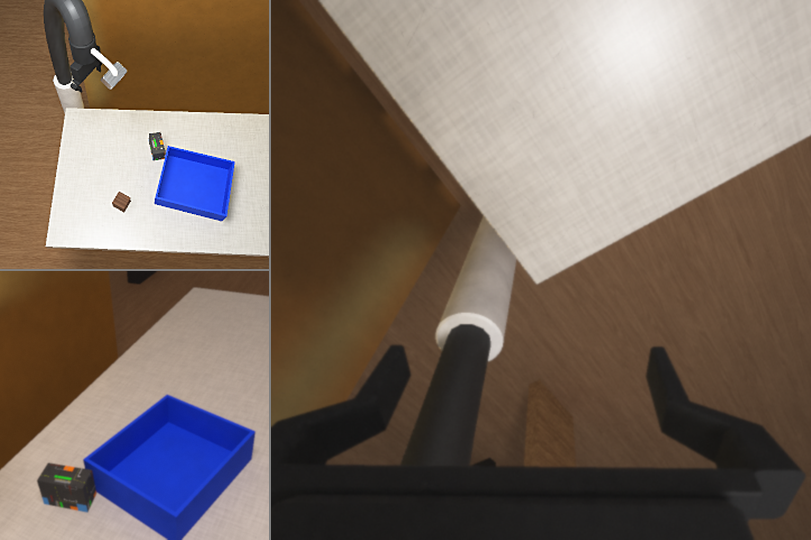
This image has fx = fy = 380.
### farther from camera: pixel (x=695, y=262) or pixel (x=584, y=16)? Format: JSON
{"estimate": "pixel (x=695, y=262)"}

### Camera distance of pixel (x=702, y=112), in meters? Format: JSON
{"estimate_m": 0.377}

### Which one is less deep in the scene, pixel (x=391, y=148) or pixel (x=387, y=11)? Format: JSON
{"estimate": "pixel (x=387, y=11)"}

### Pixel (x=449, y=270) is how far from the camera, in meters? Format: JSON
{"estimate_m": 1.438}

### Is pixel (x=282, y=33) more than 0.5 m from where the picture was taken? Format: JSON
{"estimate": true}

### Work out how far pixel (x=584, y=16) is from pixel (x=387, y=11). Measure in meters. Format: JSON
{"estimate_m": 0.177}

